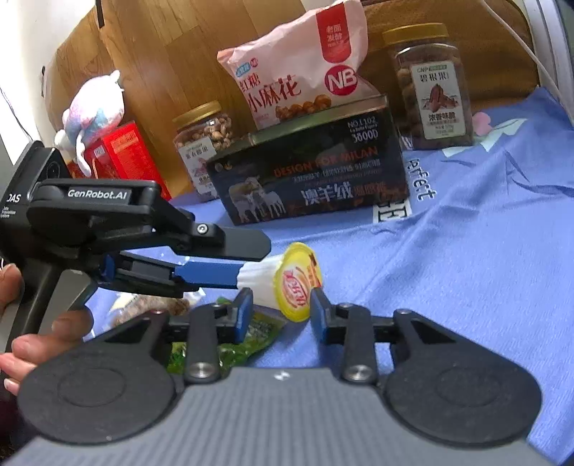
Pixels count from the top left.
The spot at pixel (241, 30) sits 343 mm from the camera.
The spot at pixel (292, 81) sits 313 mm from the camera.
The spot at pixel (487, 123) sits 274 mm from the camera.
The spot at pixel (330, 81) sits 295 mm from the camera.
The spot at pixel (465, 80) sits 224 mm from the camera.
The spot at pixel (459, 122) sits 254 mm from the camera.
